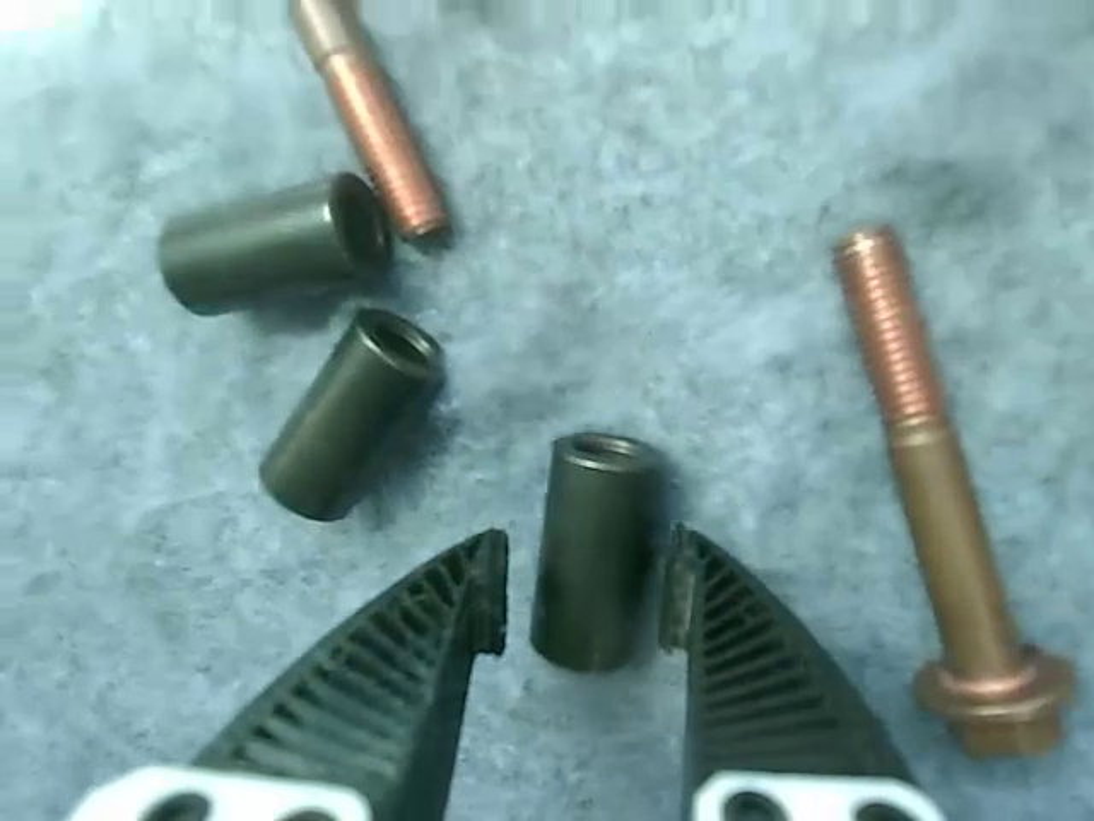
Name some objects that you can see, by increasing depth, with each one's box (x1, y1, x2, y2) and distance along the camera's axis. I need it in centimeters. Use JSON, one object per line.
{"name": "copper bolt", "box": [834, 227, 1075, 756], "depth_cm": 10.4}
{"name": "dark metal cylinder", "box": [530, 433, 663, 672], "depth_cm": 11.4}
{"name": "dark metal cylinder", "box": [159, 173, 391, 315], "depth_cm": 11.7}
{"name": "copper bolt", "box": [291, 0, 450, 239], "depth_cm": 11.7}
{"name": "dark metal cylinder", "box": [260, 310, 443, 522], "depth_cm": 12.0}

